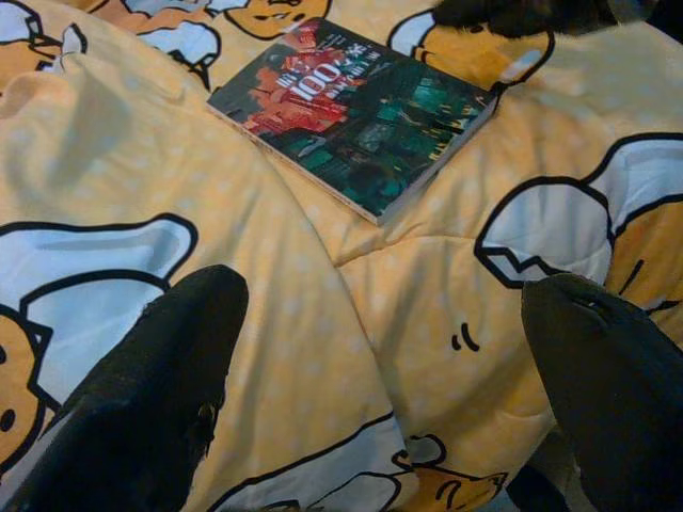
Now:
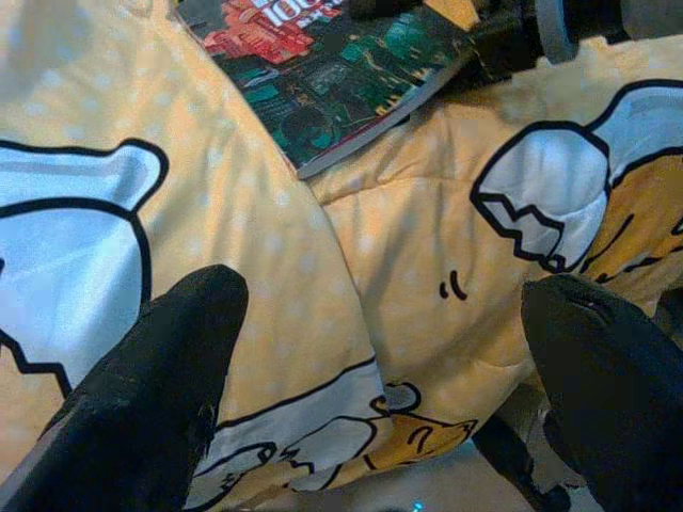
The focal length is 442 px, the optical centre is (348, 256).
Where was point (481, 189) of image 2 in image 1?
[484, 244]
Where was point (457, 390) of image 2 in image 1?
[482, 443]
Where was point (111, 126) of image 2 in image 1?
[147, 202]
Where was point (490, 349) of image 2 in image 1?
[510, 399]
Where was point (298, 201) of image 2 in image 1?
[314, 264]
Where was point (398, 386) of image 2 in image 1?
[422, 439]
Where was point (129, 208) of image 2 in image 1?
[162, 277]
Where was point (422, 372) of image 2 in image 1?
[443, 425]
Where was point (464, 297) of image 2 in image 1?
[477, 348]
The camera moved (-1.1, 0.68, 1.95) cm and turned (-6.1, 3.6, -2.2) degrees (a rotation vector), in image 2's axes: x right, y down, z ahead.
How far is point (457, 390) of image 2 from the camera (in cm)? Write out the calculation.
Match in image 1: (482, 443)
Lens distortion: small
Corrected for the turn = (482, 443) rotated by (6.1, -3.6, 2.2) degrees = (442, 391)
Shift in x = 442 - 457 = -15 px
Pixels from centre = 442 - 348 = 94 px
Depth = (focal length * move right - pixels from centre * move ahead) / shift = (442 * (-1.1) - 94 * 1.95) / (-15) = (-486.2 - 183.3) / (-15) = -669.5 / (-15) = 44.6 cm
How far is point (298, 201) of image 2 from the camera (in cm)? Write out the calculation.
Match in image 1: (314, 264)
Lens distortion: small
Corrected for the turn = (314, 264) rotated by (6.1, -3.6, 2.2) degrees = (286, 215)
Shift in y = 215 - 201 = 14 px
Pixels from centre = 215 - 256 = -41 px
Depth = (focal length * move down - pixels from centre * move ahead) / shift = (442 * 0.68 - (-41) * 1.95) / 14 = (300.56 - (-79.95)) / 14 = 380.51 / 14 = 27.2 cm
